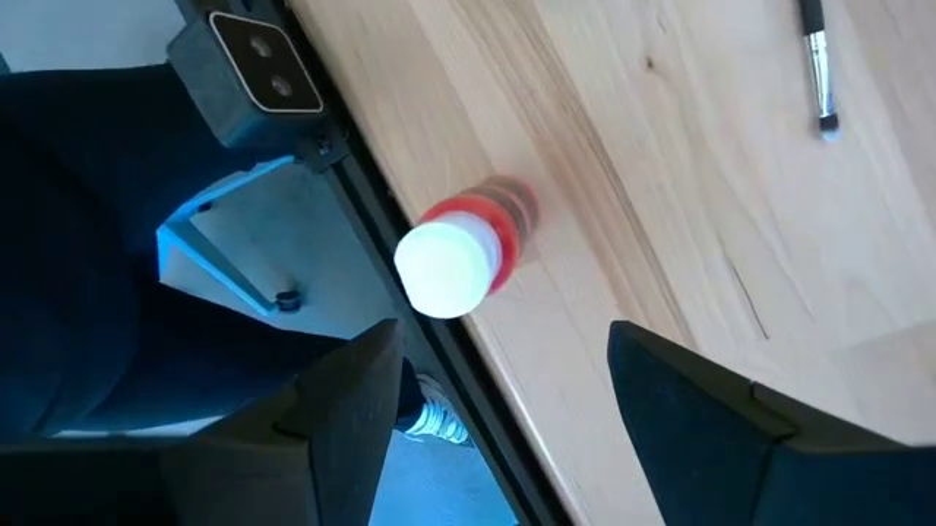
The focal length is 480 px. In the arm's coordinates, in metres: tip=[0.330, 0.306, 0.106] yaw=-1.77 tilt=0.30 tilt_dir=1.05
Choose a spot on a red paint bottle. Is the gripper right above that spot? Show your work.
Red paint bottle: at (461, 262)
Where the gripper would land: (561, 236)
Error right in the picture ≈ -0.017 m
Error up in the picture ≈ 0.013 m (as if seen from straight overhead; perspective puts the point's pixel below the landing spot)
Picture right, in the arm's axes = (cos(yaw), sin(yaw)) = (cos(-1.77), sin(-1.77)) = (-0.198, -0.980)
Picture up, in the arm's axes = (-sin(yaw), cos(yaw)) = (0.980, -0.198)
Move = error right × picture right + error up × picture up = -0.017 × (-0.198, -0.980) + 0.013 × (0.980, -0.198) = (0.016, 0.014) m
Goal = tip + move = (0.330, 0.306) + (0.016, 0.014) = (0.346, 0.320) m
Distance to move = √(0.016² + 0.014²) = 0.021 m
Lined up (within 0.02 m)? 0.021 ≥ 0.02, so no
